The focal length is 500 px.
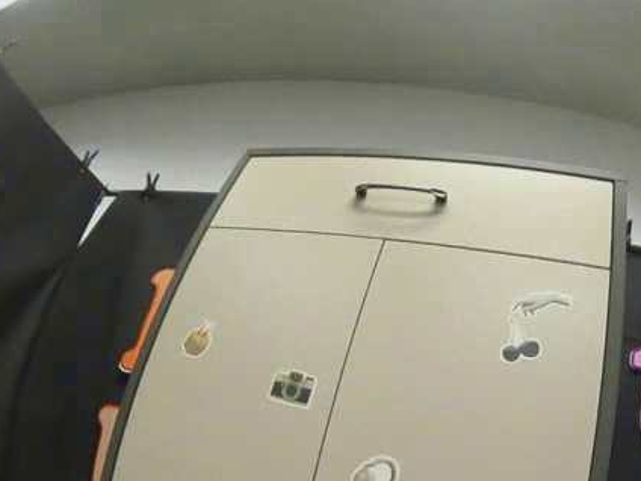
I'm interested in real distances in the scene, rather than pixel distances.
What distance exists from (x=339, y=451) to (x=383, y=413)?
6.0 centimetres

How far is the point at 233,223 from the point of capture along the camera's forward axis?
690 mm

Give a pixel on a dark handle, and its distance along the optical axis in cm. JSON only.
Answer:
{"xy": [401, 189], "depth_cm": 63.4}

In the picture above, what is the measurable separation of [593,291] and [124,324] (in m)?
1.179

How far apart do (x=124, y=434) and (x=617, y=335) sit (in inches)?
22.38

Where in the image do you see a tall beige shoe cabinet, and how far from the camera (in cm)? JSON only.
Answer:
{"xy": [359, 440], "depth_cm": 41.7}

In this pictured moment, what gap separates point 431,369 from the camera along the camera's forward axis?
44.4 centimetres

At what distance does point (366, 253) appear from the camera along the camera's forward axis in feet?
1.882

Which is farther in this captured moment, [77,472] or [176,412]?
[77,472]

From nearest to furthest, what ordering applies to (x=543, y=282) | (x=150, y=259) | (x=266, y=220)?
(x=543, y=282) → (x=266, y=220) → (x=150, y=259)

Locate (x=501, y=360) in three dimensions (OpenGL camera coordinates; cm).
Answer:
(17.2, -12.8, -42.5)

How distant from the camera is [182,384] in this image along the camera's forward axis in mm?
528

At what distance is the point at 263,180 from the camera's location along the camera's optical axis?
29.11 inches

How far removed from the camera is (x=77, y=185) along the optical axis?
1.570 m

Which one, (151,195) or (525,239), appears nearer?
(525,239)

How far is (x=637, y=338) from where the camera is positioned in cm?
82.1

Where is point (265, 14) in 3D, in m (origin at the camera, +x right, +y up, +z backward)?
(-0.392, 1.389, -2.350)

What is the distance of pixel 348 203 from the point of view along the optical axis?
646 mm

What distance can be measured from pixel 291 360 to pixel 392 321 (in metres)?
0.118
